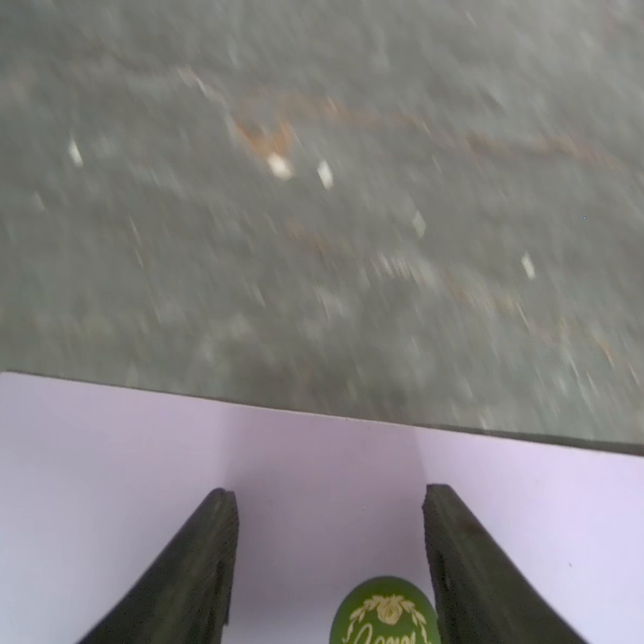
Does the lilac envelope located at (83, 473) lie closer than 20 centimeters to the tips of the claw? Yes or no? yes
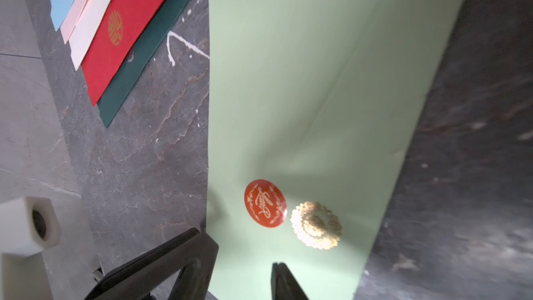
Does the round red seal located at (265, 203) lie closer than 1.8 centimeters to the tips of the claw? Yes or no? no
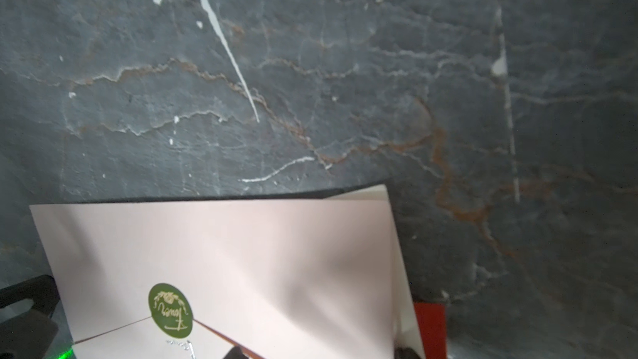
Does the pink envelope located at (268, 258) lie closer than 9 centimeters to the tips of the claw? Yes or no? yes
